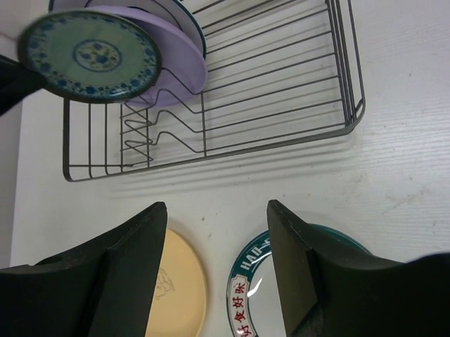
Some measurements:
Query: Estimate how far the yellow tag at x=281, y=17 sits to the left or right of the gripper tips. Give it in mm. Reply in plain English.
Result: The camera can't see the yellow tag from here.
